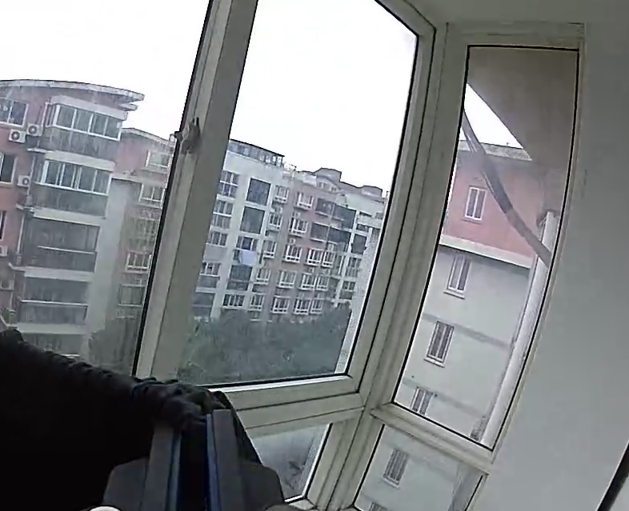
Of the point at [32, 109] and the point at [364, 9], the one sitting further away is the point at [364, 9].
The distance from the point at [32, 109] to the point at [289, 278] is twenty-seven inches.
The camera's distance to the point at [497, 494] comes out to forty-two inches.
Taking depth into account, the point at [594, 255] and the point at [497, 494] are twenty-four inches apart.
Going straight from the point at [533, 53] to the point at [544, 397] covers thirty-six inches.
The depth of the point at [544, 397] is forty-two inches.
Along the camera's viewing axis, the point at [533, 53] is forty-nine inches out.
